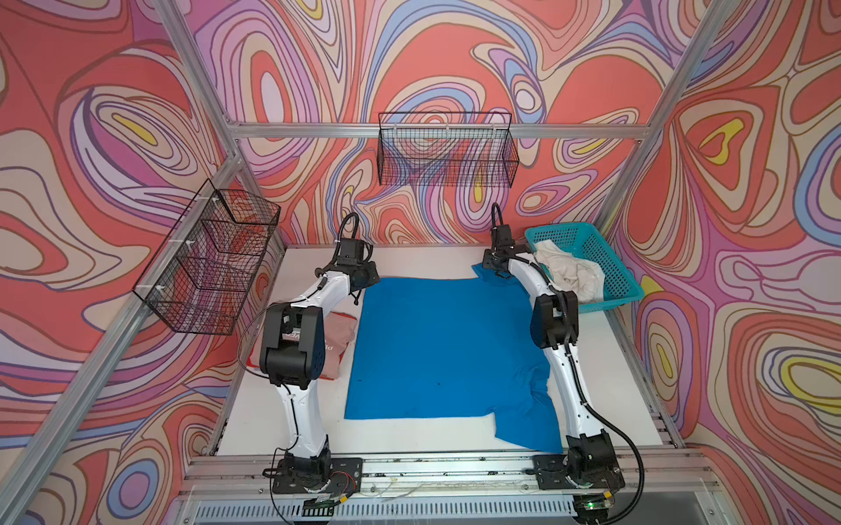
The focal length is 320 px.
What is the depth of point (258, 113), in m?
0.899
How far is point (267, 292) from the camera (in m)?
1.149
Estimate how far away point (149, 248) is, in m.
0.665
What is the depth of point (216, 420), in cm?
87.2
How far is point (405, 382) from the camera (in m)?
0.890
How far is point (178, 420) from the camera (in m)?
0.740
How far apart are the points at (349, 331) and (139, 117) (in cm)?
67.6
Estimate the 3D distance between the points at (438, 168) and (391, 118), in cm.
21.4
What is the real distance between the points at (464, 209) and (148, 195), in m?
0.886
